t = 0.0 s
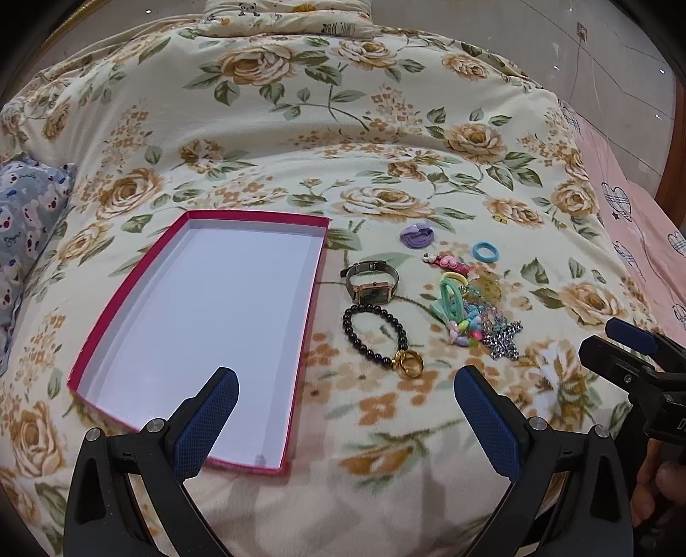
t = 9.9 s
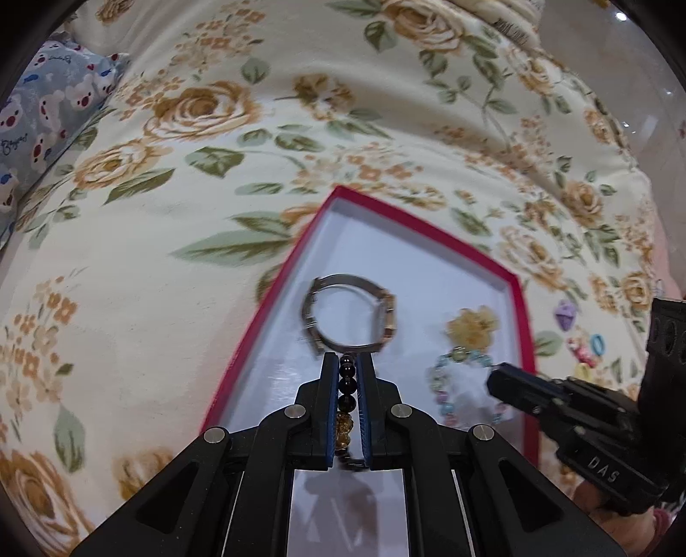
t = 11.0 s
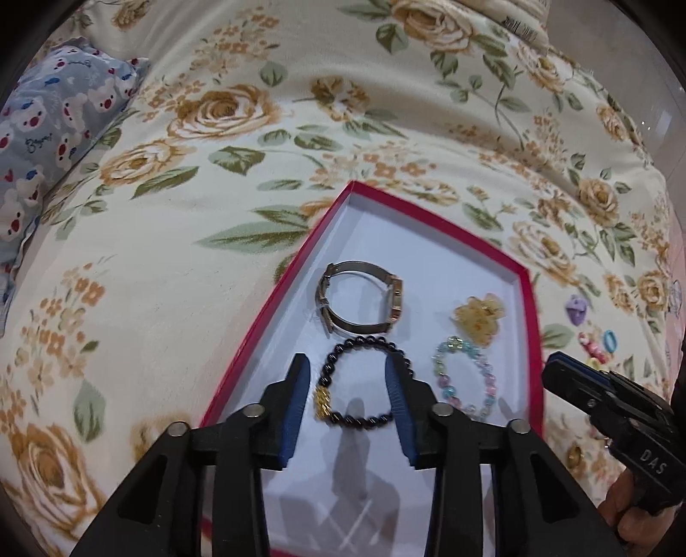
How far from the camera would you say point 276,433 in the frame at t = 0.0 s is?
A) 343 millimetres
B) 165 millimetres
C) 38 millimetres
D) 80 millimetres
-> B
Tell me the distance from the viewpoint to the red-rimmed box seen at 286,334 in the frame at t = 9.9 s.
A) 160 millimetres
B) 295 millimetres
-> A
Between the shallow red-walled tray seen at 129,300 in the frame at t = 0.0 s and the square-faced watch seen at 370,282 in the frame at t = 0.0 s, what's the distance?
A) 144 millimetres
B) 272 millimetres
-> B
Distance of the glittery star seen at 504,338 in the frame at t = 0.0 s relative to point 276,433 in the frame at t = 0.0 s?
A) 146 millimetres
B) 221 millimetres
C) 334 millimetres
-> B
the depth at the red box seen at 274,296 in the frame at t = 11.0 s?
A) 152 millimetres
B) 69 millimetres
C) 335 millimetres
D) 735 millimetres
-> A
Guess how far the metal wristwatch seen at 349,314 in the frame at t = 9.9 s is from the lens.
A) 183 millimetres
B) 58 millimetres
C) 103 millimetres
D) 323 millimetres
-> A
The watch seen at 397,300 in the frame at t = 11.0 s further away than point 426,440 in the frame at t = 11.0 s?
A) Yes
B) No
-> A
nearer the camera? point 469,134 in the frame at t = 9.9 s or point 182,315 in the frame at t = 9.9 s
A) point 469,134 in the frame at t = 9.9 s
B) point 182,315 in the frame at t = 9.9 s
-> B
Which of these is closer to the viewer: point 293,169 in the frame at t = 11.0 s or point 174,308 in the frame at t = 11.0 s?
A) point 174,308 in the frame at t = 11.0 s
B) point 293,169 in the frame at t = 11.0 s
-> A
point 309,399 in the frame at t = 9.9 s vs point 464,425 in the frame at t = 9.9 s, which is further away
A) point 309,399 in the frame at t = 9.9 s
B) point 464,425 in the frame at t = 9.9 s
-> B
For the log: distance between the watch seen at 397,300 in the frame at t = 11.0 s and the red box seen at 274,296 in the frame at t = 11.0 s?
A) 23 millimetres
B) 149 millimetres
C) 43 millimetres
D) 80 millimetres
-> D
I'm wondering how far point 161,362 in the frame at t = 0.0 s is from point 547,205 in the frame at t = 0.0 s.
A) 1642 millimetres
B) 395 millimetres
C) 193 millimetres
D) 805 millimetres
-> D
